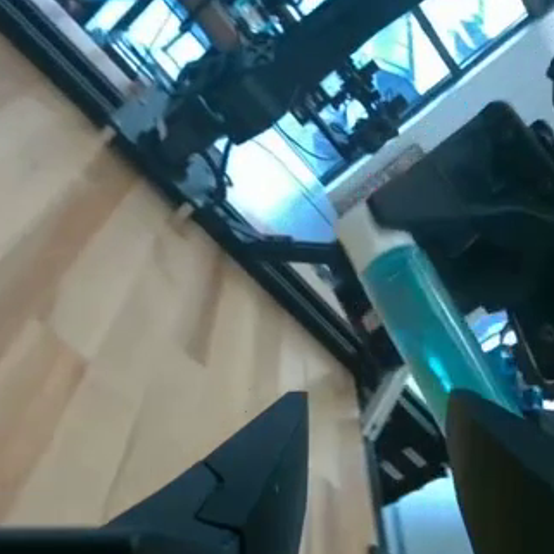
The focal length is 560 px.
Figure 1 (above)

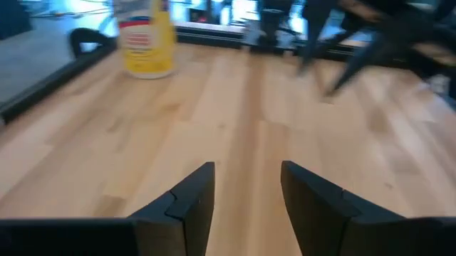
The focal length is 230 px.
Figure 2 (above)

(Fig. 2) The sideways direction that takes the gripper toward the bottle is left.
